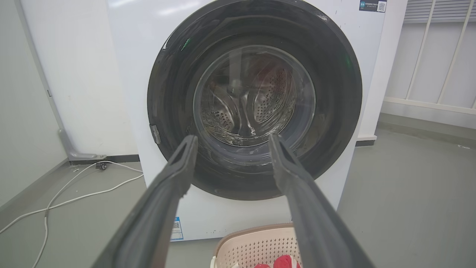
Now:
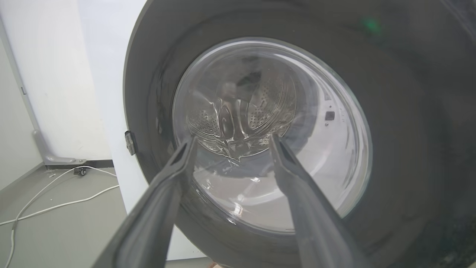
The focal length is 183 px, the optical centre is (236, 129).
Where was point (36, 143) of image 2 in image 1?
[61, 140]
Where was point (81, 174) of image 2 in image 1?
[102, 168]
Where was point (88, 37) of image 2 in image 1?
[118, 46]
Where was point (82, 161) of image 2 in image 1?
[103, 156]
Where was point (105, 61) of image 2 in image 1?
[132, 65]
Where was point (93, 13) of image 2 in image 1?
[123, 26]
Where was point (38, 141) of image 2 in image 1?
[62, 138]
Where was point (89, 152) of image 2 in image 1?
[110, 148]
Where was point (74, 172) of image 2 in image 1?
[96, 166]
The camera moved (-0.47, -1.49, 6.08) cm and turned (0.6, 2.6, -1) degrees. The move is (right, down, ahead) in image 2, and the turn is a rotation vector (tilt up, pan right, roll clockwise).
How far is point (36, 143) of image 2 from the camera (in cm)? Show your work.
In image 1: (61, 140)
Lens distortion: too large to triangulate
Estimated depth ≈ 91.8 cm
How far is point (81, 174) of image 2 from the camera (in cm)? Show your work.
In image 1: (102, 168)
Lens distortion: small
With the camera's turn undone = (102, 168) rotated by (-0.6, -2.6, 1) degrees = (88, 169)
Disparity in x = 88 - 81 = 7 px, too small to triangulate
Estimated depth ≈ 98.5 cm
